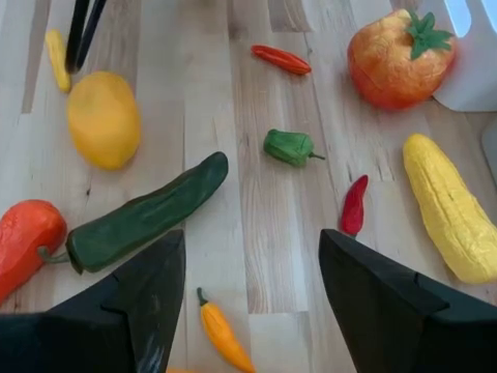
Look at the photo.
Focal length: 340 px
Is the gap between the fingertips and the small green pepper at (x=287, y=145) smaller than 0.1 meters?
No

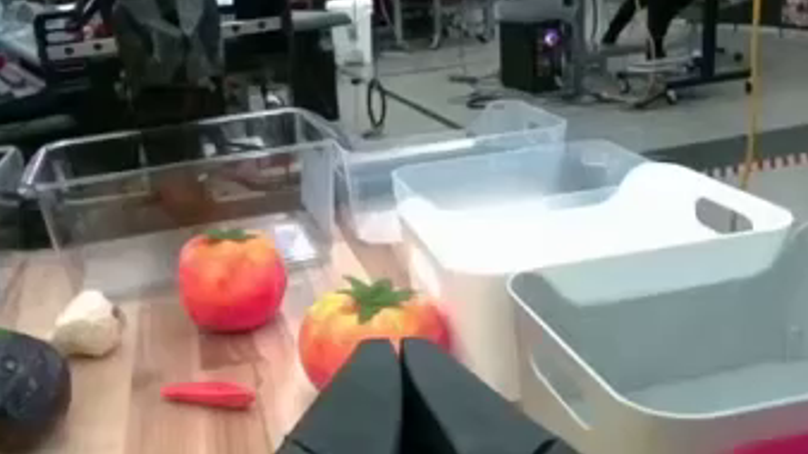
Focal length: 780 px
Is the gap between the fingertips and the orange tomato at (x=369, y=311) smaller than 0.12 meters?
No

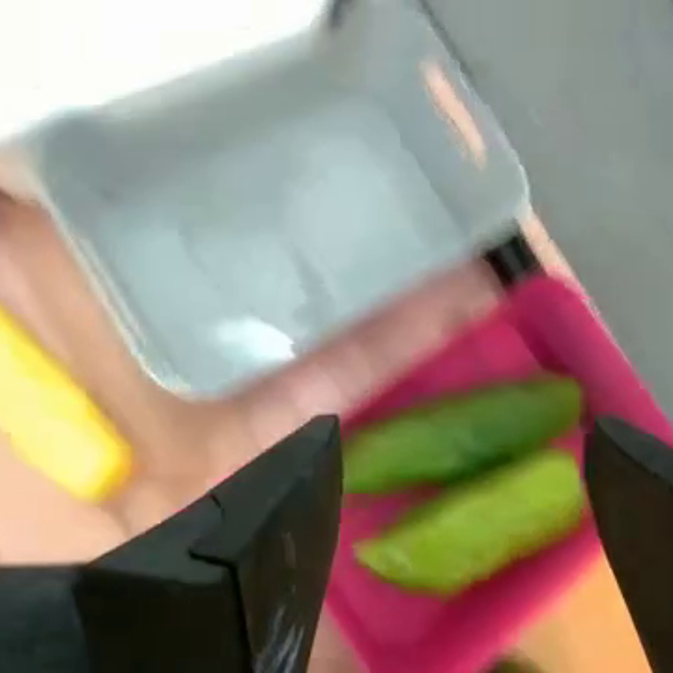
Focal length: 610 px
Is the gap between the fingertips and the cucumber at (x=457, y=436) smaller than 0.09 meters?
No

